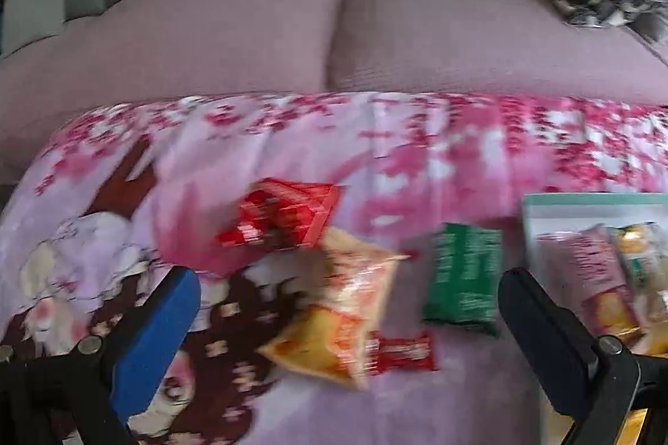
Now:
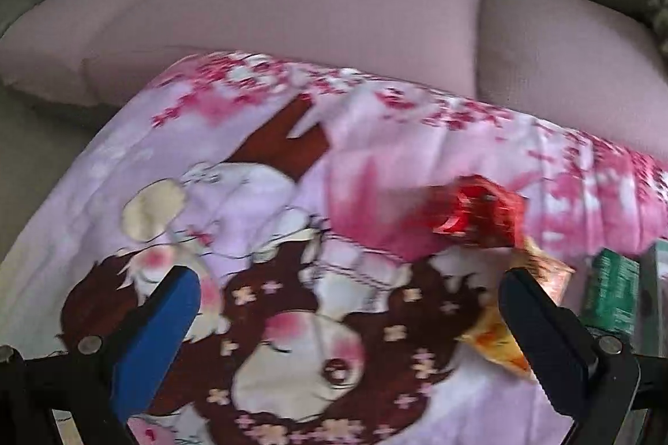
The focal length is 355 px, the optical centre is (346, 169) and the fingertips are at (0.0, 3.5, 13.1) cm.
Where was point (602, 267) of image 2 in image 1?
[443, 246]
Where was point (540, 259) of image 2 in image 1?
[340, 254]
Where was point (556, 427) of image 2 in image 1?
[412, 437]
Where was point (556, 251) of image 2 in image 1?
[389, 236]
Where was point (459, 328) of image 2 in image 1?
[264, 339]
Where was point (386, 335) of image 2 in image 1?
[209, 351]
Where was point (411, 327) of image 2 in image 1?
[231, 341]
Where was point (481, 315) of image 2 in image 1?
[287, 323]
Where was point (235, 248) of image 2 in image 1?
[90, 290]
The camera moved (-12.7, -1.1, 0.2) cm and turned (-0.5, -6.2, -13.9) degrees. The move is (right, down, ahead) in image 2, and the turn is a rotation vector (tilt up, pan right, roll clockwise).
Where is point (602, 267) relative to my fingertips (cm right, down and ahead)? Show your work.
Match in image 1: (443, 246)
Lens distortion: too large to triangulate
Depth by eye ≈ 21.8 cm
Right of the camera ≈ 20.1 cm
Down from the camera ≈ 7.8 cm
From the fingertips = (right, down, depth) − fingertips = (20.1, 7.8, 21.8) − (0.0, 3.5, 13.1) = (20.1, 4.3, 8.7) cm
If I closed now, would that point be between the fingertips? no
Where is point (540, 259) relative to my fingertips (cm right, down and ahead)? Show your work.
Match in image 1: (340, 254)
Lens distortion: too large to triangulate
Depth by eye ≈ 21.4 cm
Right of the camera ≈ 13.4 cm
Down from the camera ≈ 6.2 cm
From the fingertips = (right, down, depth) − fingertips = (13.4, 6.2, 21.4) − (0.0, 3.5, 13.1) = (13.4, 2.7, 8.3) cm
If I closed now, would that point be between the fingertips? no
